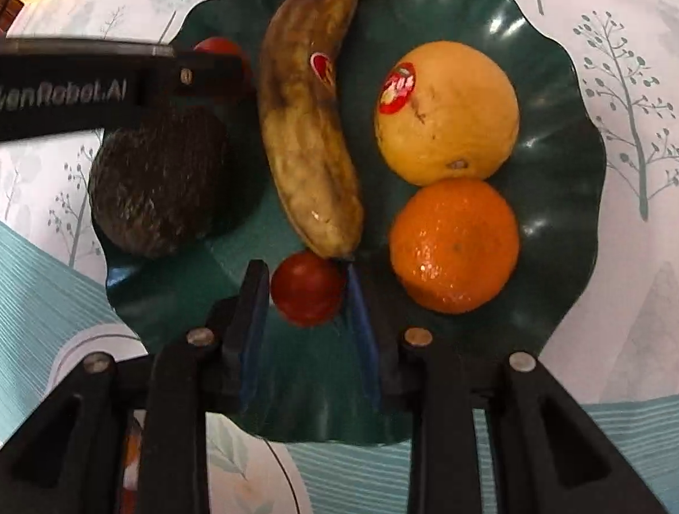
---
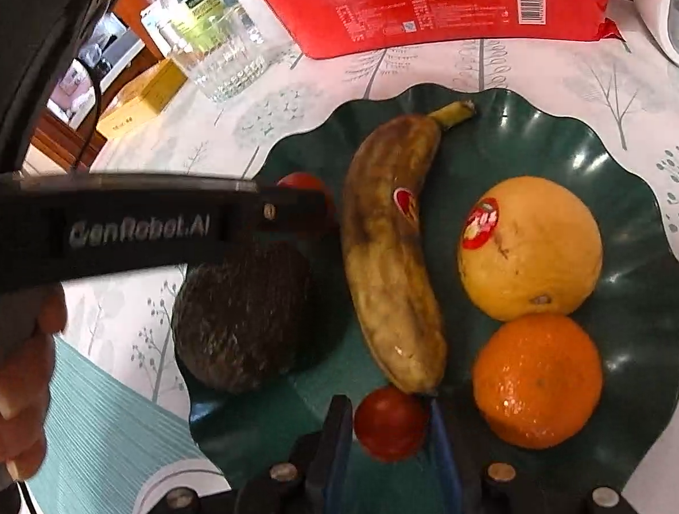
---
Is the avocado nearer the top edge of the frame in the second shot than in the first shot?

no

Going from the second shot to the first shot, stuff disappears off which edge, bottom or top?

top

